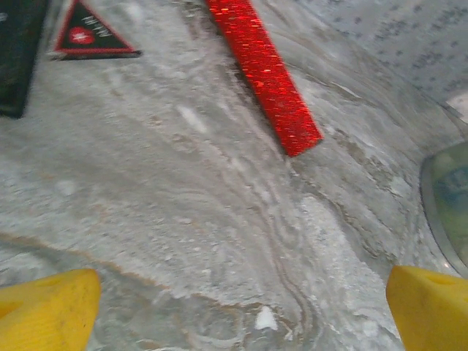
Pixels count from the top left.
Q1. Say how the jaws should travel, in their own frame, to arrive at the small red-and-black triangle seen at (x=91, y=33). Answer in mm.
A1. 116mm left, 77mm up, 175mm forward

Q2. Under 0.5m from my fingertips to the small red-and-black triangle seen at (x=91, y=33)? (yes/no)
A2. yes

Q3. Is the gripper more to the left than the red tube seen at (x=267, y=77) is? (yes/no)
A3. yes

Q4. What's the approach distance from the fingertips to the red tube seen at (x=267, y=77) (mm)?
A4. 224mm

